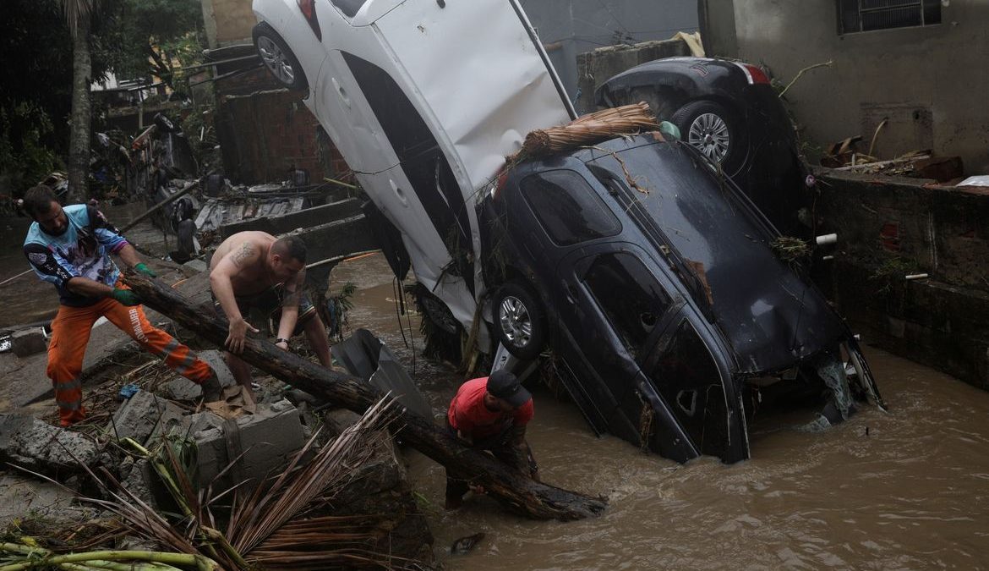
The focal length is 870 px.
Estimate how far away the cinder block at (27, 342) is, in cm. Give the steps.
Opposite edges: (11, 346), (48, 338)
True size ≈ 35.8 cm
Size in the image = √((48 − 11)² + (346 − 338)²) = 38 px
Depth = focal length × true size / size in the image = 870 × 35.8 / 38 = 819.6 cm
